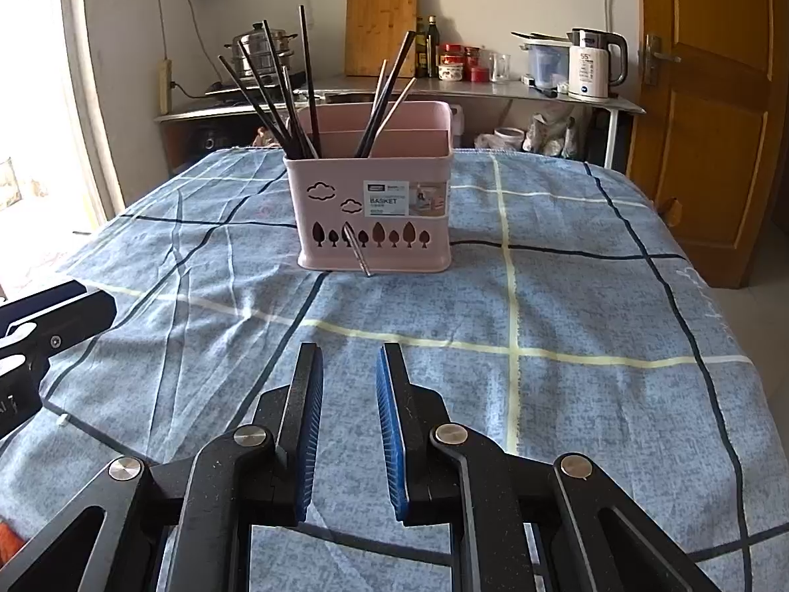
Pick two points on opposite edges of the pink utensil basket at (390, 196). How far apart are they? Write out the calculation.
Real size ≈ 13.8 cm
Edges: (290, 187), (448, 187)
Apparent size = 448 - 290 = 158 px
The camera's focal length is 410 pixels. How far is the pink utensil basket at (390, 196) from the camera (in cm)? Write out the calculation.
Distance = focal length * real size / apparent size = 410 * 13.8 / 158 = 35.8 cm
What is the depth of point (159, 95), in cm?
150.4
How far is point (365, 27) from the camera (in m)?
1.535
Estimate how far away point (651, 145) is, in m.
1.133
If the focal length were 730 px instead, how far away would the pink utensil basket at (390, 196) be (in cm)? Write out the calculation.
Distance = focal length * real size / apparent size = 730 * 13.8 / 158 = 63.8 cm
